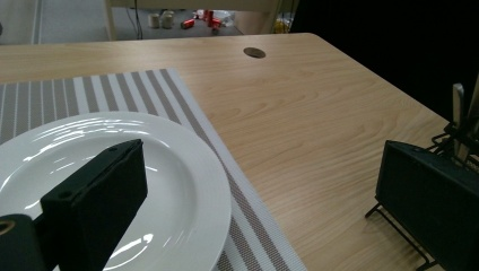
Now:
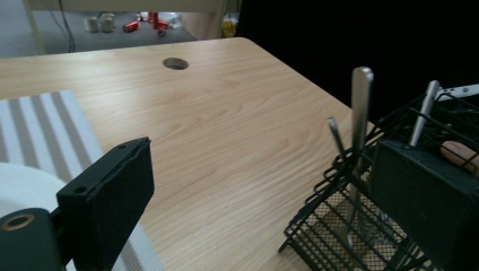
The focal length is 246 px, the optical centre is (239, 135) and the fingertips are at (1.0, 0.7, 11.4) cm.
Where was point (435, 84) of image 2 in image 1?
out of view
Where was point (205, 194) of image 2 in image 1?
[295, 162]
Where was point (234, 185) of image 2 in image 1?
[320, 158]
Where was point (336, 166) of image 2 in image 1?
[449, 131]
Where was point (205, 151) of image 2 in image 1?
[290, 128]
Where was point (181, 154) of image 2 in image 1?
[270, 127]
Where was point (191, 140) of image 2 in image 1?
[277, 117]
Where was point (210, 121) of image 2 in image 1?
[292, 103]
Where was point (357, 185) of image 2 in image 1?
[469, 146]
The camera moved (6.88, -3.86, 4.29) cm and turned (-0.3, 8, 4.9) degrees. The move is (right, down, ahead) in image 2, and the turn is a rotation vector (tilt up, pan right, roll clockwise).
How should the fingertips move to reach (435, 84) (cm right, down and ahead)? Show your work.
In image 1: out of view, so can't triangulate
Depth ≈ 26.8 cm
Right of the camera ≈ 21.6 cm
Down from the camera ≈ -5.7 cm
Offset = (right, down, depth) - fingertips = (21.6, -5.7, 26.8) - (1.0, 0.7, 11.4) = (20.6, -6.4, 15.4) cm
Is that point where the fingertips would close? no
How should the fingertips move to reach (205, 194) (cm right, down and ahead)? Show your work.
In image 1: (295, 162)
Lens distortion: small
With the camera's turn undone = (295, 162) rotated by (0.3, -8, -4.9) degrees = (262, 157)
Shift in x = 262 - 205 = 57 px
Pixels from centre = 262 - 239 = 23 px
Depth = (focal length · move right - pixels from centre · move ahead) / shift = (246 · 6.88 - 23 · 4.29) / 57 = (1692.48 - 98.67) / 57 = 1593.81 / 57 = 28.0 cm
Right of the camera = (x - centre x) · depth / focal length = (205 - 239) · 28.0 / 246 = -3.9 cm
Down from the camera = (y - centre y) · depth / focal length = (194 - 135) · 28.0 / 246 = 6.7 cm
Offset = (right, down, depth) - fingertips = (-3.9, 6.7, 28.0) - (1.0, 0.7, 11.4) = (-4.9, 6.0, 16.6) cm
Is that point where the fingertips would close? no
